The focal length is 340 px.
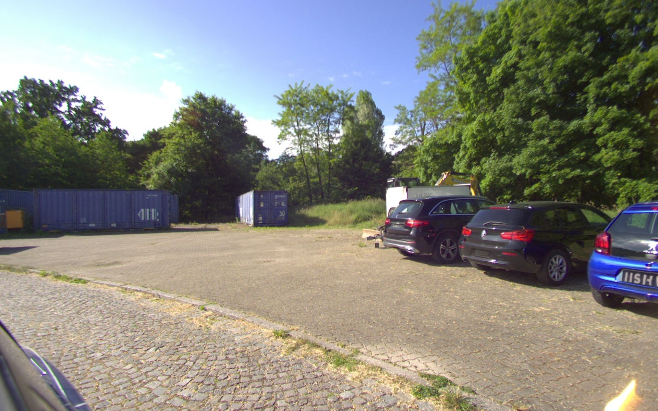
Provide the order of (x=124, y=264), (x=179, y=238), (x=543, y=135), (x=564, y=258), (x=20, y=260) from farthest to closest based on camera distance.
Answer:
(x=543, y=135) > (x=179, y=238) > (x=20, y=260) > (x=124, y=264) > (x=564, y=258)

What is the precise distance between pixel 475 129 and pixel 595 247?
18283 millimetres

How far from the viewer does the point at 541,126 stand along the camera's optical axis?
1776 cm

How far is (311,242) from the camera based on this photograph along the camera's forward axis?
13.3 meters

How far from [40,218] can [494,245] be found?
24126 mm

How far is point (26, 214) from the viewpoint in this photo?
1961 centimetres

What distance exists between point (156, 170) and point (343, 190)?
19.1 m

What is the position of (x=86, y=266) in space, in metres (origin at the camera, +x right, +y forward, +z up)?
(-6.44, 9.28, -1.63)

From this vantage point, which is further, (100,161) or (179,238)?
(100,161)

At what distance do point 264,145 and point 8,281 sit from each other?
59.4 m

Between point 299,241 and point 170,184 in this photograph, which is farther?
point 170,184

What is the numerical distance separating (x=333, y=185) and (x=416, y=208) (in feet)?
89.2

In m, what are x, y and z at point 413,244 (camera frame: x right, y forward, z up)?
(2.10, 7.99, -0.90)

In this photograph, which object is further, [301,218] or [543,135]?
[301,218]

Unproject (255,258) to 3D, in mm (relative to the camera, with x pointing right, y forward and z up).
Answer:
(-2004, 9973, -1548)

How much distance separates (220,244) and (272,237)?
3.19m

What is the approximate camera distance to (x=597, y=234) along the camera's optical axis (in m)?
4.67

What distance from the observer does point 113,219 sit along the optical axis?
70.0 feet

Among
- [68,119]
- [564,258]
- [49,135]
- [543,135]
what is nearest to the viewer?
[564,258]

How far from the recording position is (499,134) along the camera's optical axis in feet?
81.1

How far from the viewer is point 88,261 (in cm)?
1019

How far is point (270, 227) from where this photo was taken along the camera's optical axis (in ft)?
73.6

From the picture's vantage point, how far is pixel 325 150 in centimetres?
4418
